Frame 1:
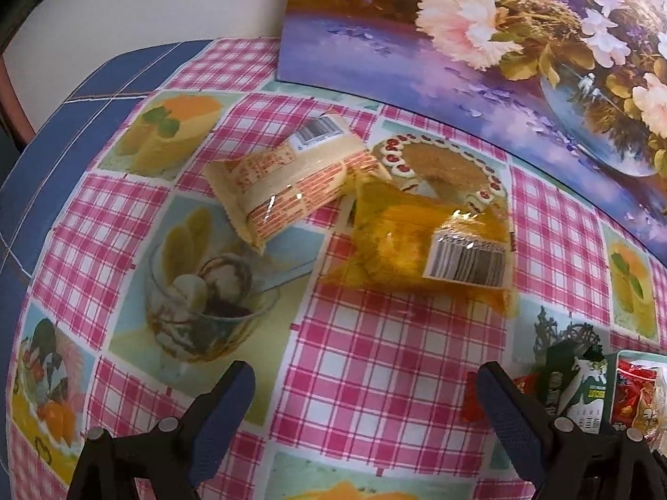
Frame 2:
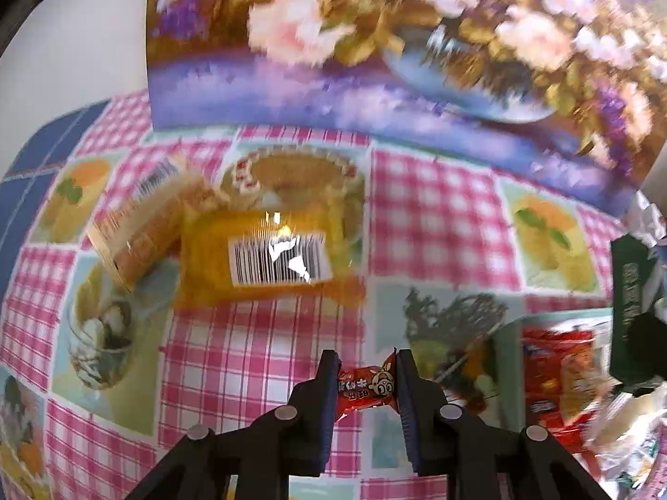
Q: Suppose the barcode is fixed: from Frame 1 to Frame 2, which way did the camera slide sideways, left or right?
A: Right.
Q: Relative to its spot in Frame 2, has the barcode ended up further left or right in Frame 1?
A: Right.
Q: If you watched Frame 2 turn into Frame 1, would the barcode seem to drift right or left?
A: Right.
